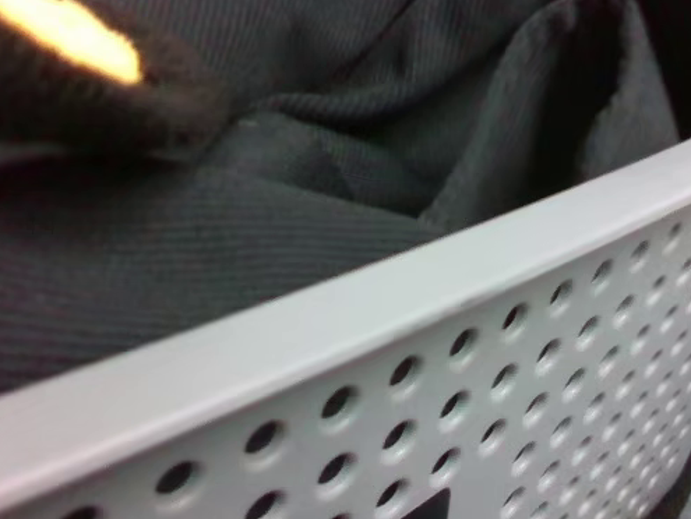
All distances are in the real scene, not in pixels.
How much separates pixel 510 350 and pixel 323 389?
0.034 meters

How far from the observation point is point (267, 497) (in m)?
0.090

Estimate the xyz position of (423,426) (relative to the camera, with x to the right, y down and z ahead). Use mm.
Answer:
(10, 21, 105)

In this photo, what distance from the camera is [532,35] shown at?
4.79 inches

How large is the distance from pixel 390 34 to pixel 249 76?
0.095 feet

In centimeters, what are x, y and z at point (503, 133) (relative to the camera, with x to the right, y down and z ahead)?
(2.2, -1.8, 11.9)

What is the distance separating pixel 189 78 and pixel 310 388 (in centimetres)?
3.8

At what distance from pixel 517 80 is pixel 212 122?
49mm

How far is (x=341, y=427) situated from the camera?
0.093 metres

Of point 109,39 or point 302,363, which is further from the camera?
point 109,39

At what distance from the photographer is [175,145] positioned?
86mm

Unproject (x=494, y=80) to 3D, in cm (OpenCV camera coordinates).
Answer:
(2.1, -2.5, 11.9)

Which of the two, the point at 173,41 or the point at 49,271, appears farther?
the point at 173,41

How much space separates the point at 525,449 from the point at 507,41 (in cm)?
7.2

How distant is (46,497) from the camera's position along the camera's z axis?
0.068 m

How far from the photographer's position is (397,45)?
153mm

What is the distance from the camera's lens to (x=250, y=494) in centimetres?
8.8

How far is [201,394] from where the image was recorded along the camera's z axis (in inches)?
2.86

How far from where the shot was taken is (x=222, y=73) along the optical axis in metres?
0.138

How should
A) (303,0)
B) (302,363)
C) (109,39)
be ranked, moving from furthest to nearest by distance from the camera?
1. (303,0)
2. (109,39)
3. (302,363)

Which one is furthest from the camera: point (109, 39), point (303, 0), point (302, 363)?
point (303, 0)
